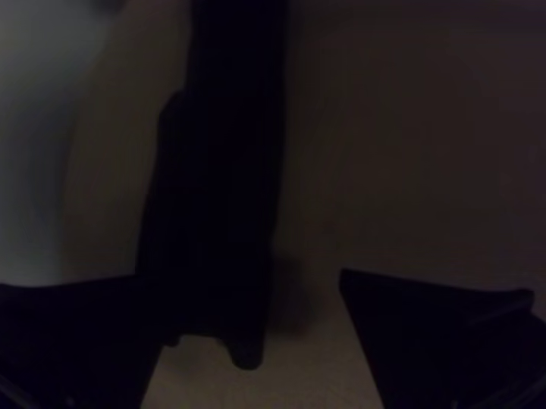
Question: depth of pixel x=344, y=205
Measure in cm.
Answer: 14.2 cm

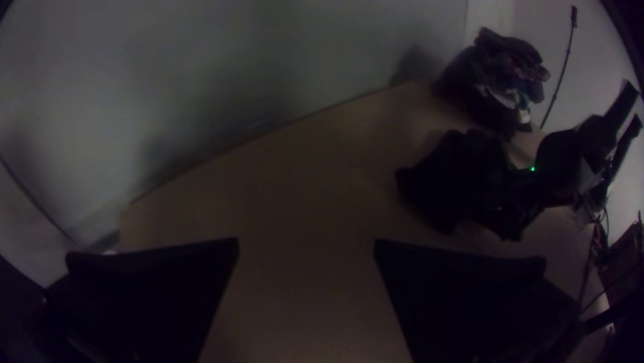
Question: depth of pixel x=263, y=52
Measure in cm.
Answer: 50.4 cm

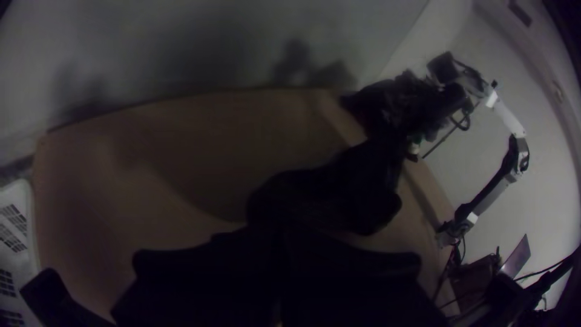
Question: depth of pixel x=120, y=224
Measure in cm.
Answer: 25.0 cm

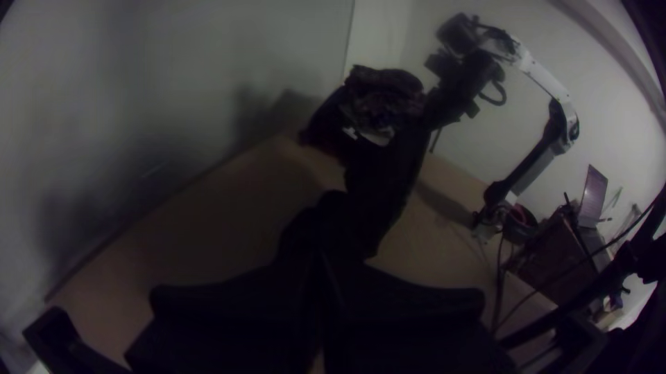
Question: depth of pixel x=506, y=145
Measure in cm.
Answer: 134.6 cm

